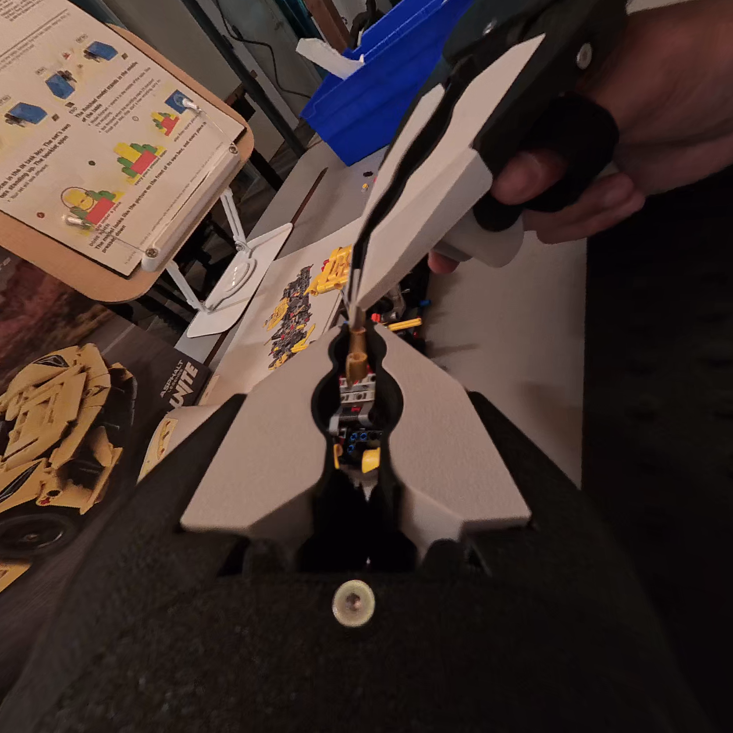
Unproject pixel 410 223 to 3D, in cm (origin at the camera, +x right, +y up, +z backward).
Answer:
(1.5, 5.0, -12.3)

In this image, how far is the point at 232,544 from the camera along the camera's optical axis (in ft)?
0.201

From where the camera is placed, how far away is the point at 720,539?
0.372ft

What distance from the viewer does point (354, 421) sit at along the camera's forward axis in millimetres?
229

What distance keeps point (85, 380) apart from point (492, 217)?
41.1 centimetres

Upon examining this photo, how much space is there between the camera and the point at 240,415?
0.087 m

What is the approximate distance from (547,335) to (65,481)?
441 millimetres

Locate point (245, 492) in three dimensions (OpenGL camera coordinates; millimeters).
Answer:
(-24, -24, -70)

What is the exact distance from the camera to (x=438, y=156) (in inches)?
4.77

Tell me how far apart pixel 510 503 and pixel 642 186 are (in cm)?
18.6

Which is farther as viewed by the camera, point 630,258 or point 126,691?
point 630,258

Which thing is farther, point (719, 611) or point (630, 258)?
point (630, 258)

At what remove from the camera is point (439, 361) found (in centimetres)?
24.9

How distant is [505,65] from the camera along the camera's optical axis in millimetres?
115

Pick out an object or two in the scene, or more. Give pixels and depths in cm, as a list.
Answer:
- stand [78,142]: 40.4 cm
- blue bin [397,87]: 44.7 cm

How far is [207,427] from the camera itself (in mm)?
84

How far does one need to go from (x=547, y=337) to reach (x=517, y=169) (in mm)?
117

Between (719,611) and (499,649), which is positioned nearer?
(499,649)
